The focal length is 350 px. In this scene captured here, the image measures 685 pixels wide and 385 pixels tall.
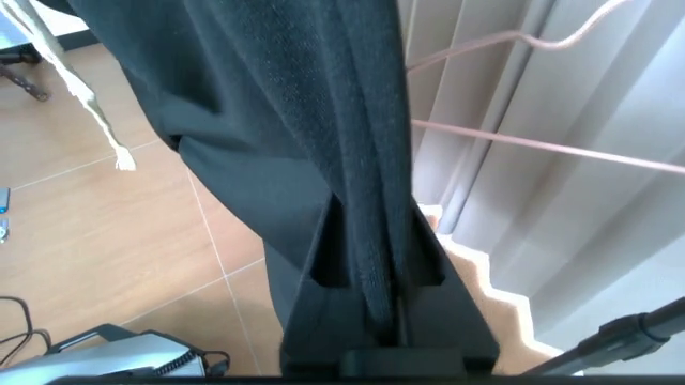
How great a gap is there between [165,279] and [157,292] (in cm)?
5.0

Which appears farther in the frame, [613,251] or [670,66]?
[613,251]

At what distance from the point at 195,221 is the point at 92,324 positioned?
47.6cm

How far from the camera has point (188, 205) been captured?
142.3cm

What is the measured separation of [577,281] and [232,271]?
42.62 inches

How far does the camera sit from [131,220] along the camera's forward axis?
1.374 metres

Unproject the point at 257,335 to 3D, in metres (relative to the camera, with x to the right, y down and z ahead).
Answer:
(-0.268, 0.458, 1.119)

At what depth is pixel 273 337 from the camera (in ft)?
3.652

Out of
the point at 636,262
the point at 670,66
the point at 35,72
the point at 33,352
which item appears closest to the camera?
the point at 670,66

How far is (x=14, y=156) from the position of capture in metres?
1.586

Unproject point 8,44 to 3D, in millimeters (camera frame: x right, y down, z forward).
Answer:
(-1992, -917, 2022)

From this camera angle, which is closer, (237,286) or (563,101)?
(563,101)

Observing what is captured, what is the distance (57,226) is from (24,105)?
955mm

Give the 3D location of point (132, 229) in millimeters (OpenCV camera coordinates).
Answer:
(-823, 133, 1350)

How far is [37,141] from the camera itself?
1.650 metres

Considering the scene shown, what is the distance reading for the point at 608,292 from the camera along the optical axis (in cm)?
79.4

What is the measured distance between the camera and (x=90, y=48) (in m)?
2.169

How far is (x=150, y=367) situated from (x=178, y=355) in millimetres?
66

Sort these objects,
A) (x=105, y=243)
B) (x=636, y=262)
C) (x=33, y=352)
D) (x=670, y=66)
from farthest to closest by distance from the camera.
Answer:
(x=105, y=243) > (x=33, y=352) > (x=636, y=262) > (x=670, y=66)

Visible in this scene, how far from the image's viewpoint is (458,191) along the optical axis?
1.091 metres

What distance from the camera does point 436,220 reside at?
4.459 feet

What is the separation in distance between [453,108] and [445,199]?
0.352 meters

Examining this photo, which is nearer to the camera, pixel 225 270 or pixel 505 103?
pixel 505 103
